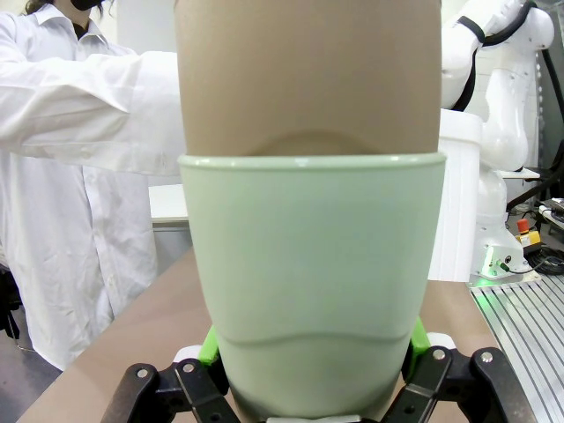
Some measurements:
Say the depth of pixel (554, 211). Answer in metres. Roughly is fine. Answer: About 0.82 m.
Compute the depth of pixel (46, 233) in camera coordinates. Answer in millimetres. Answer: About 433 mm.
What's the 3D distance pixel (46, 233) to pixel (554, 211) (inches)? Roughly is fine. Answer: About 55 in.
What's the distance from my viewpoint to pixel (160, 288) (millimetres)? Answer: About 586 mm.
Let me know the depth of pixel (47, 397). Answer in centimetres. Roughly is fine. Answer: About 30 cm.
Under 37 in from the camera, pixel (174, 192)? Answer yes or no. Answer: No.
